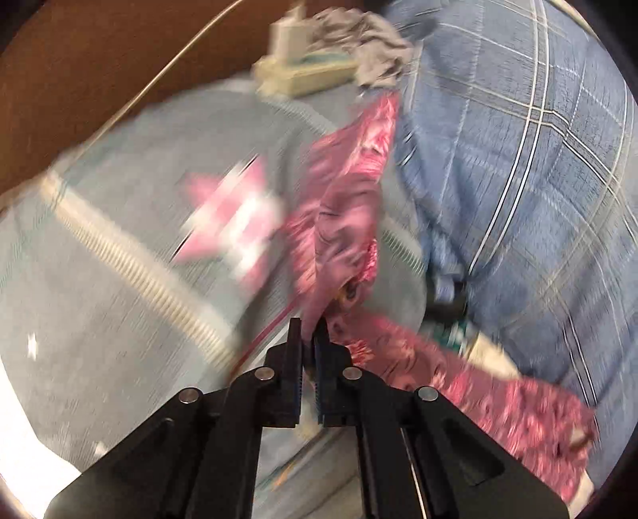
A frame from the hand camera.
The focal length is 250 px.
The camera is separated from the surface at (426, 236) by 22cm.
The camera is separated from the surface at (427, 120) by 18cm.
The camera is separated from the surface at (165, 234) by 17cm.
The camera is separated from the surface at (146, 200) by 17cm.
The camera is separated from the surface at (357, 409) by 7cm.
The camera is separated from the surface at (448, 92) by 16cm.
